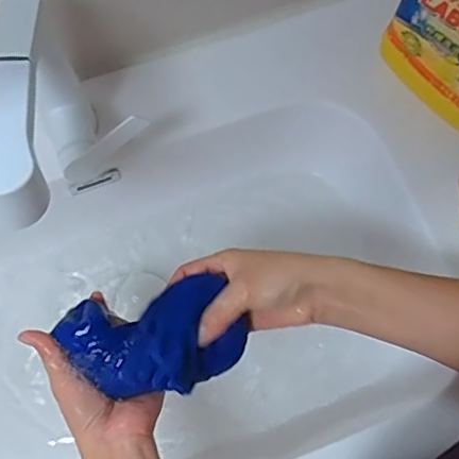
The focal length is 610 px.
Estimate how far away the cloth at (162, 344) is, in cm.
48.5
